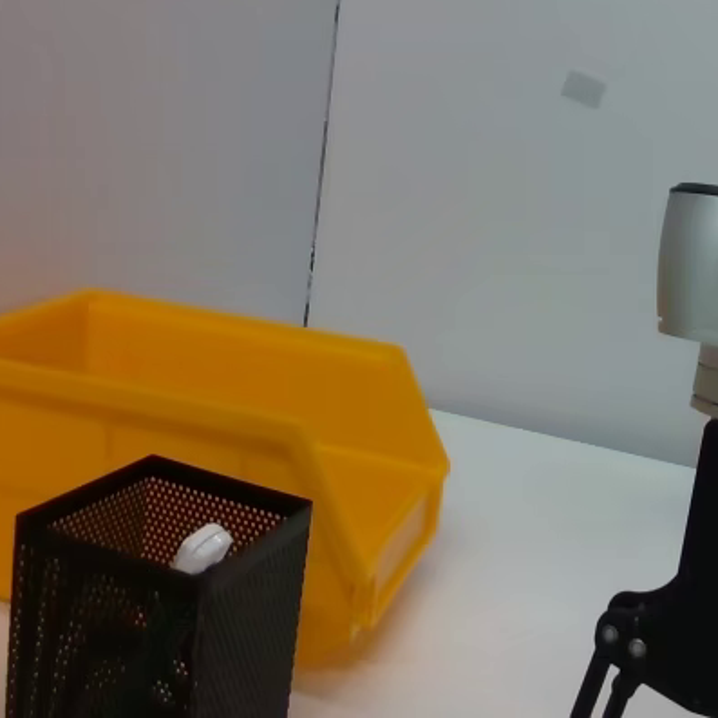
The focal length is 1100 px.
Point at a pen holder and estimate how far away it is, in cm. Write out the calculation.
Pixel: (122, 635)
Edges: (14, 583), (299, 599)
Span in pixels = √((299 − 14)² + (599 − 583)²) = 285 px
Actual span ≈ 9.5 cm
Depth = focal length × actual span ÷ span in pixels = 1100 × 9.5 ÷ 285 = 36.7 cm
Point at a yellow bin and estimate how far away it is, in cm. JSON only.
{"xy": [53, 393], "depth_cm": 47.2}
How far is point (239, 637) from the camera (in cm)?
36.7
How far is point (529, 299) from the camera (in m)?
0.856
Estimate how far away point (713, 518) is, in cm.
35.2
